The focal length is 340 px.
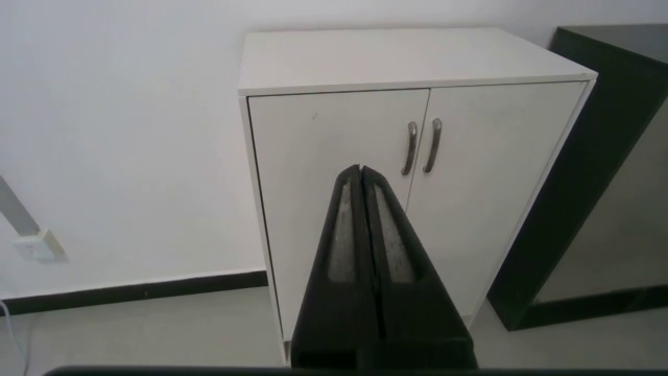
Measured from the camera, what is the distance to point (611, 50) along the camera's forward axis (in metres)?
0.61

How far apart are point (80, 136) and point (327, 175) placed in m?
0.55

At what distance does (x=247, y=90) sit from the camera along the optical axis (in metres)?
0.44

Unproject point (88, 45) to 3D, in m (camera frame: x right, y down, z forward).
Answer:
(-0.443, -0.264, 0.604)

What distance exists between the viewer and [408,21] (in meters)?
0.68

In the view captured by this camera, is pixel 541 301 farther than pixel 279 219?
Yes

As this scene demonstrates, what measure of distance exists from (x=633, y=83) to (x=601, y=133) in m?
0.10

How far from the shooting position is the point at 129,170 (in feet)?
2.52

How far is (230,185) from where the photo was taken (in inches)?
33.05

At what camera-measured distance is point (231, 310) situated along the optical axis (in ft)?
3.32

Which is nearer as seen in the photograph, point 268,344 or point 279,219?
point 279,219

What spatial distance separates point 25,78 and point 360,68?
24.36 inches

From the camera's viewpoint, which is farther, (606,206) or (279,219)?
(606,206)

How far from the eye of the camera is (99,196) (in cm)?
79.2

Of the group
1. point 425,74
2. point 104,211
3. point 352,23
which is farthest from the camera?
point 104,211

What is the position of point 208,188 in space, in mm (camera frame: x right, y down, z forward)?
(-309, -9, 832)

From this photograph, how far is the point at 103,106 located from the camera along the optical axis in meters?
0.67

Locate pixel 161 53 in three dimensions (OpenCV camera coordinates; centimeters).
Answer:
(-32.5, -26.0, 63.3)

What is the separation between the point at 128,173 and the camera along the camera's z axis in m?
0.77

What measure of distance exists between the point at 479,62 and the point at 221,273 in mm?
875

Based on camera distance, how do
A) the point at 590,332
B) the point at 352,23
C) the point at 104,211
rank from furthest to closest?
the point at 590,332 → the point at 104,211 → the point at 352,23

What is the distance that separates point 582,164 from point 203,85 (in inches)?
31.15

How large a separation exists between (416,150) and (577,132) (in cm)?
39.0
